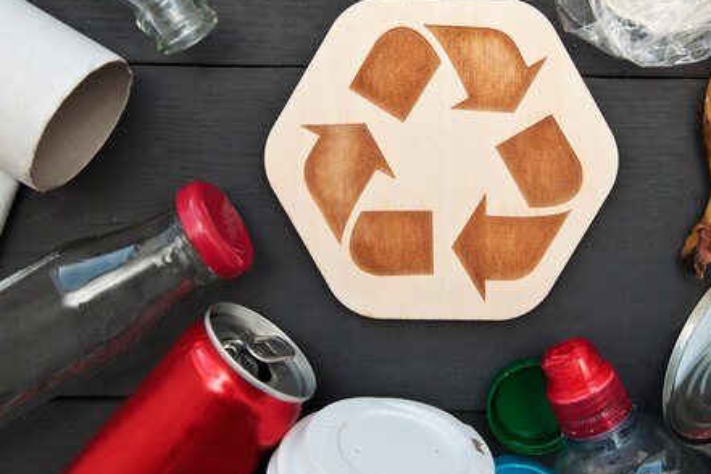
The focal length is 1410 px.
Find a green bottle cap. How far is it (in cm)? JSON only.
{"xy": [523, 410], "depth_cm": 55.3}
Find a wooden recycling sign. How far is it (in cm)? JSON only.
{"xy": [442, 157], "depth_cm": 54.6}
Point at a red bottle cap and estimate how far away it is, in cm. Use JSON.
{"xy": [584, 389], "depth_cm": 50.5}
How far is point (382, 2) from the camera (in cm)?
54.2
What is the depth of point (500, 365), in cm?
55.6
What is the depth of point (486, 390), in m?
0.556
